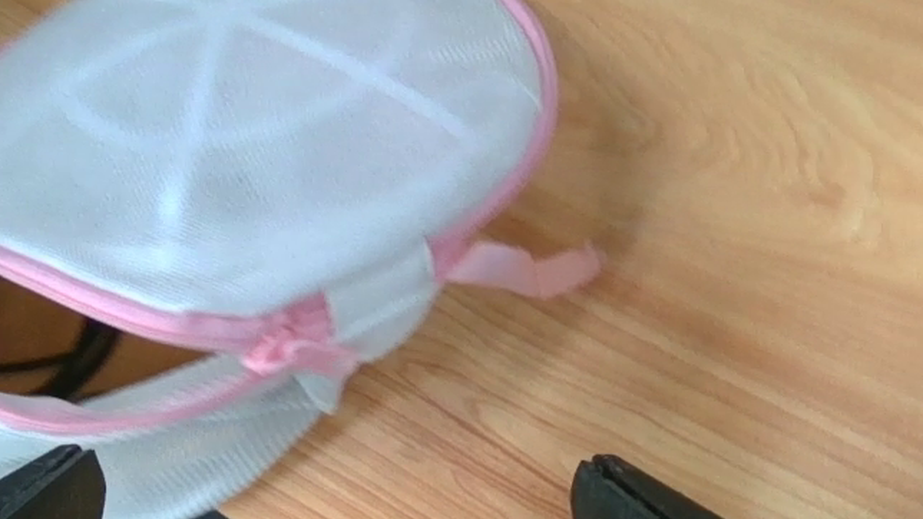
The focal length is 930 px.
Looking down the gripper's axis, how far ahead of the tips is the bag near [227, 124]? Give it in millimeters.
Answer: The bag near [227, 124]: 89 mm.
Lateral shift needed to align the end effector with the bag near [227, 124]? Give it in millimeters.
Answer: About 24 mm left, I think.
